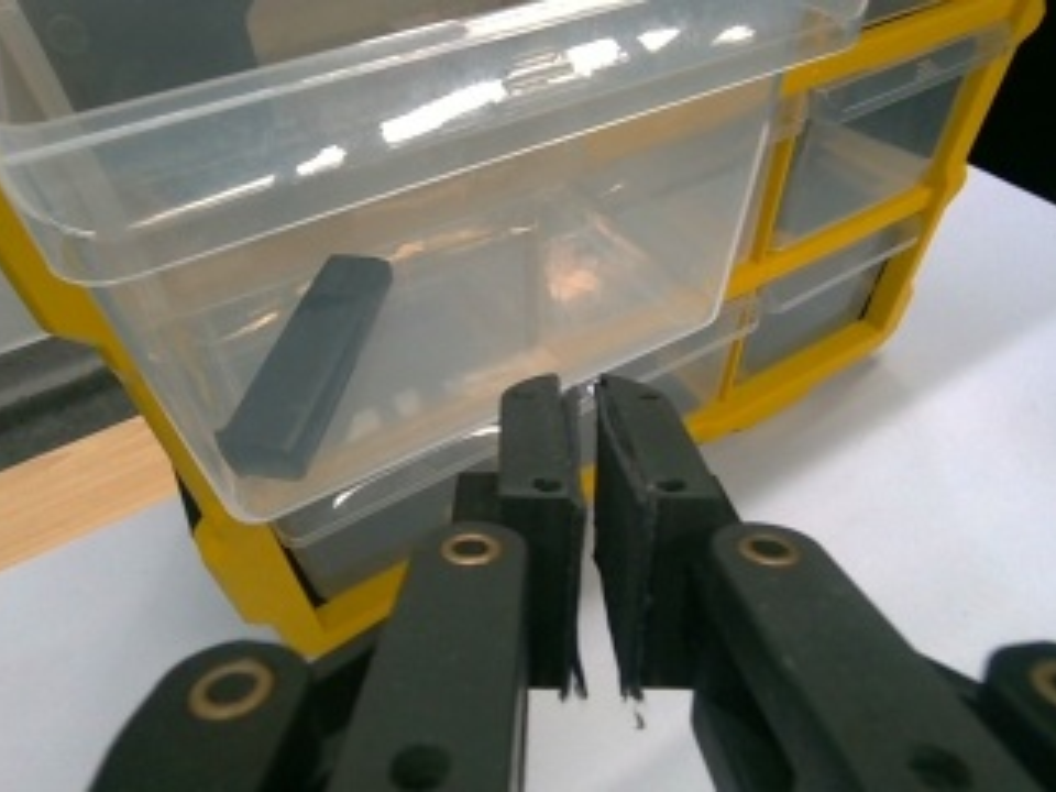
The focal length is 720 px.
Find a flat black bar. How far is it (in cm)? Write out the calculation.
Location: (305, 367)
Edges: (247, 475), (382, 259)
Apparent size = sqrt((382 - 247)**2 + (475 - 259)**2) = 255 px
Physical size ~ 4.5 cm
Distance = focal length * physical size / apparent size = 720 * 4.5 / 255 = 12.7 cm
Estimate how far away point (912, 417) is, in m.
0.418
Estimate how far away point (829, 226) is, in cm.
34.3
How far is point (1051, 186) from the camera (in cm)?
94.7
